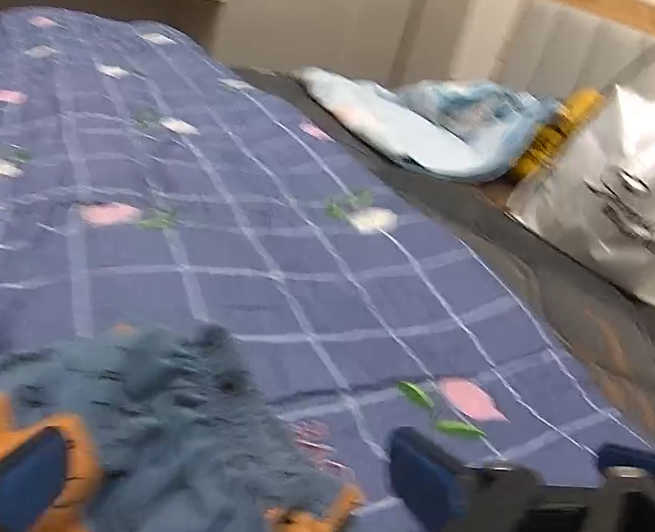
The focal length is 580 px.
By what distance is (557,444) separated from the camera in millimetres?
321

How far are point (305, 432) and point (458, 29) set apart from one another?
2.283 metres

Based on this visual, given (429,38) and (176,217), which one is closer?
(176,217)

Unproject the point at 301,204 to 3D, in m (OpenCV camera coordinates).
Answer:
(-0.024, -0.057, 0.540)

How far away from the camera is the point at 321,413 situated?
0.288 meters

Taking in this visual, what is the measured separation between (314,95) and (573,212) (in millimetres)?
649

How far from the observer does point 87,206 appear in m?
0.406

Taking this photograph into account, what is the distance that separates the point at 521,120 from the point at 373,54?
3.790 ft

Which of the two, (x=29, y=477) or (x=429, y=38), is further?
(x=429, y=38)

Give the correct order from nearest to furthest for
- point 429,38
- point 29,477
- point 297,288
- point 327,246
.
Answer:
point 29,477 → point 297,288 → point 327,246 → point 429,38

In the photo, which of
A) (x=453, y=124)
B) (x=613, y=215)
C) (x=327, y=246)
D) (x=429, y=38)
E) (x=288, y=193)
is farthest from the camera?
(x=429, y=38)

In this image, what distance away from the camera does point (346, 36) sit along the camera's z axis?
6.587ft

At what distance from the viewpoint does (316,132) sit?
708 millimetres

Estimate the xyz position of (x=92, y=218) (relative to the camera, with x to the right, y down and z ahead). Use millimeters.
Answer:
(-166, -36, 391)

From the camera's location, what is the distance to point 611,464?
0.860ft

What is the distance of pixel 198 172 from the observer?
53.2 cm

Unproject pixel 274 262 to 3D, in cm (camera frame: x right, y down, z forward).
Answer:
(-3.7, -0.2, 41.4)

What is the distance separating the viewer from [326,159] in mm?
645

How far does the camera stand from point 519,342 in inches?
16.66

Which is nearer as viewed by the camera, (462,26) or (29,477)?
(29,477)

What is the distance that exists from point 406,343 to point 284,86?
1.013m

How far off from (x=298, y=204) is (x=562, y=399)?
11.45 inches

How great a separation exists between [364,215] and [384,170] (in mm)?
359
